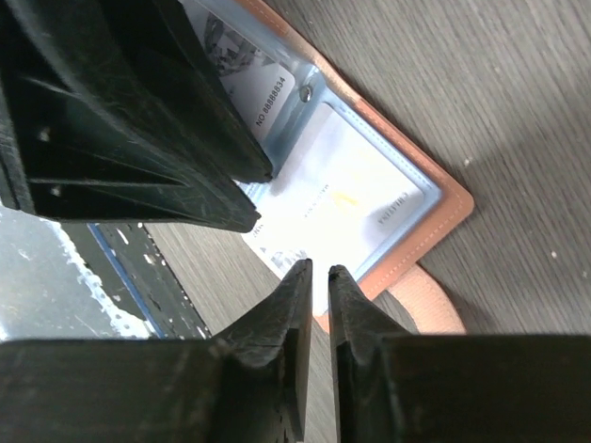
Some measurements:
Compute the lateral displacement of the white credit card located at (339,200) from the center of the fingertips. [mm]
8mm right
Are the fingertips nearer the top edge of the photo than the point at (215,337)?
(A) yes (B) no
(A)
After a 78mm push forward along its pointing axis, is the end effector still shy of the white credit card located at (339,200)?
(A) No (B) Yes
(A)
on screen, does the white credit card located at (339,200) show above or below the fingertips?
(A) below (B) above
(B)
